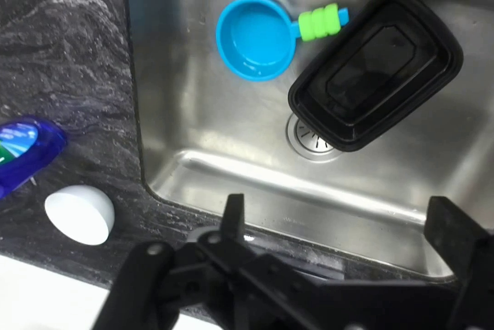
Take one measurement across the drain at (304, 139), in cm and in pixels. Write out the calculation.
True size: about 10.0 cm
Edge pixels: (287, 126), (329, 160)
Size in the image = sqrt((329 - 287)^2 + (160 - 126)^2) = 54 px
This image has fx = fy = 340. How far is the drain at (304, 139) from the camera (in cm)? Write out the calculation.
Distance = focal length * true size / size in the image = 340 * 10.0 / 54 = 63.0 cm
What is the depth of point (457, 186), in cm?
57.3
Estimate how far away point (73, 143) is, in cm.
55.9
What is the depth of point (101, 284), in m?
0.794
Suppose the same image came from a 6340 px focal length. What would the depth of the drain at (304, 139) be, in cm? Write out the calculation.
Distance = focal length * true size / size in the image = 6340 * 10.0 / 54 = 1174.1 cm
